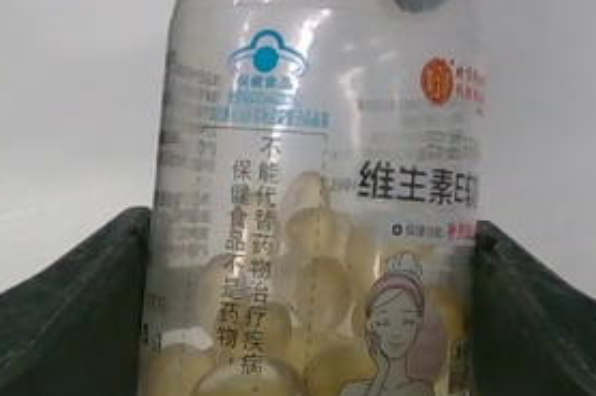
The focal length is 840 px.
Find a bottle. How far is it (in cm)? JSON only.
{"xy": [307, 300], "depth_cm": 10.9}
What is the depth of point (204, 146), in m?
0.115
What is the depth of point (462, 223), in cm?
11.9
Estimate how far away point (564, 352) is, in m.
0.085
